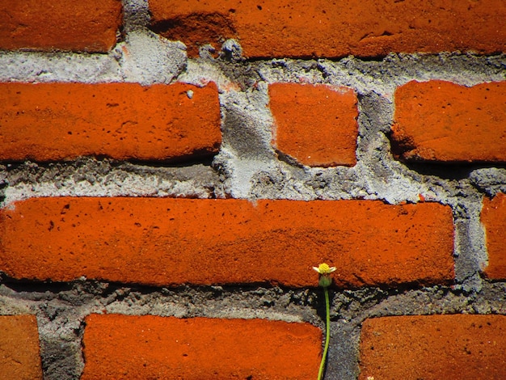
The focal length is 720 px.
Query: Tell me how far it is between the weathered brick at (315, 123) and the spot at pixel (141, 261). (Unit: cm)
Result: 14.1cm
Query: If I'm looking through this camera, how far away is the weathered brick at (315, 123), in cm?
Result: 45.6cm
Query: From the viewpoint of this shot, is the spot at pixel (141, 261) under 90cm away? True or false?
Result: True
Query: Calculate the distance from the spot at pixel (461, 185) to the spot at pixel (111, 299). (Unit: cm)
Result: 23.7cm
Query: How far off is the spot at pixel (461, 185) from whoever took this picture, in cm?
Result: 46.5cm
